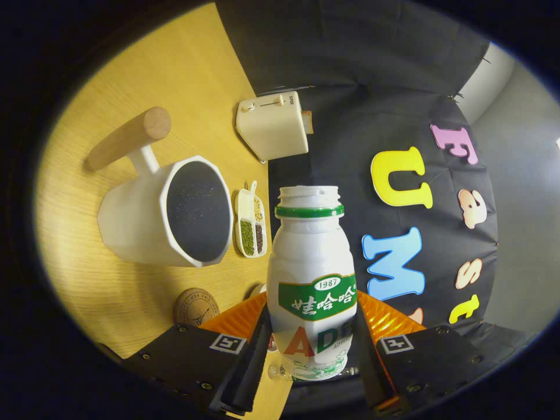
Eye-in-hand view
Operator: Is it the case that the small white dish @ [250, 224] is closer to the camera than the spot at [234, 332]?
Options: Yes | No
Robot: No
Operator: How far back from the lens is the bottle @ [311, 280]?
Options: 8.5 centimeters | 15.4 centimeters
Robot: 8.5 centimeters
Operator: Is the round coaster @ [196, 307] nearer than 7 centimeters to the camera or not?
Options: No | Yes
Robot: No
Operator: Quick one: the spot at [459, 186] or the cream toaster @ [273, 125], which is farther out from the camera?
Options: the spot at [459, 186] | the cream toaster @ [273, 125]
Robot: the spot at [459, 186]
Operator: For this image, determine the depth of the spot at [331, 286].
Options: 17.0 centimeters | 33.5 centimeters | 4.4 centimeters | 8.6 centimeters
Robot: 8.6 centimeters
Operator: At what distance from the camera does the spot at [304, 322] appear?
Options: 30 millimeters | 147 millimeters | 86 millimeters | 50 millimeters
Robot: 86 millimeters
